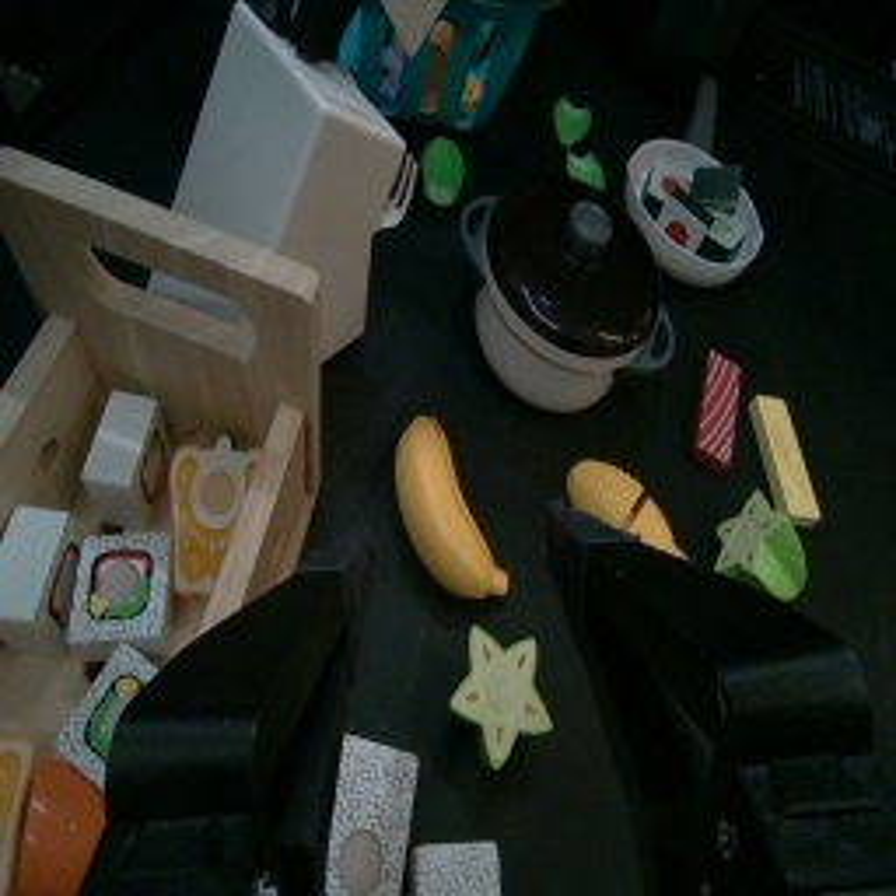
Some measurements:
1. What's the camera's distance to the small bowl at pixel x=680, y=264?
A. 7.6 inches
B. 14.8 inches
B
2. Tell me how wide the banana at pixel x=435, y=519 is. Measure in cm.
3.1 centimeters
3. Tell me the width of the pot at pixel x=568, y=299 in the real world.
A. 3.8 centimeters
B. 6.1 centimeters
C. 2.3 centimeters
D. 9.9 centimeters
D
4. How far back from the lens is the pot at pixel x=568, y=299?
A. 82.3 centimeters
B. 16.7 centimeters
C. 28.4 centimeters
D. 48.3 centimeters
C
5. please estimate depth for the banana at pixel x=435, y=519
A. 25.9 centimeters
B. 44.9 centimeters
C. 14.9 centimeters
A
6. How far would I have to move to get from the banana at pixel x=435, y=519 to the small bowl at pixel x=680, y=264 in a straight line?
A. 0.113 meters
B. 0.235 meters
B
